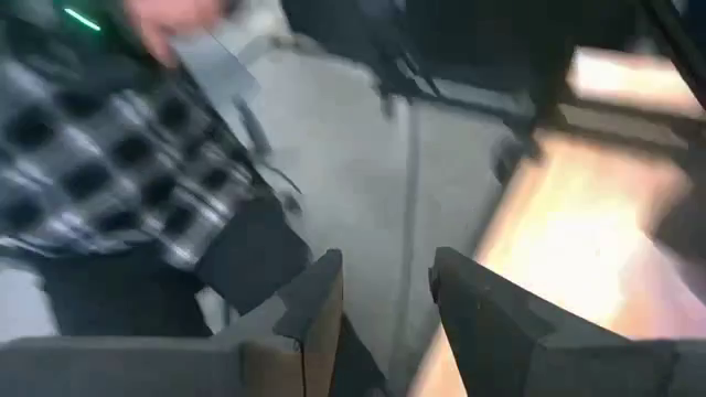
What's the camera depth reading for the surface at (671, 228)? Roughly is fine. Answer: Estimated at 390mm.
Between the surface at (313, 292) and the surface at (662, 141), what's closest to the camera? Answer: Looks like the surface at (313, 292).
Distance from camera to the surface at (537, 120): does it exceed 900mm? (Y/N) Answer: N
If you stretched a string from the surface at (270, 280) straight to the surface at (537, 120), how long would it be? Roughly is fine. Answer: Close to 451mm.
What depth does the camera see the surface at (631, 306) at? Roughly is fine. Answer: I'd say 355mm.
